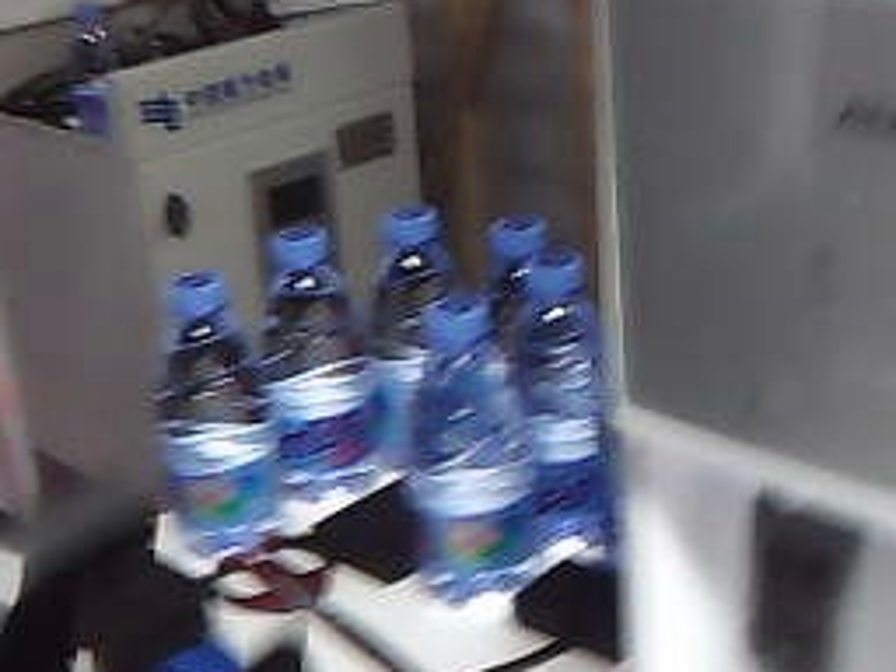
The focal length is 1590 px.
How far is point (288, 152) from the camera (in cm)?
218.3
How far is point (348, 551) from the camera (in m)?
0.916
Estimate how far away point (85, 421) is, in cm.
231.5
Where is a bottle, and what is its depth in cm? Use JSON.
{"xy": [470, 442], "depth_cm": 82.4}
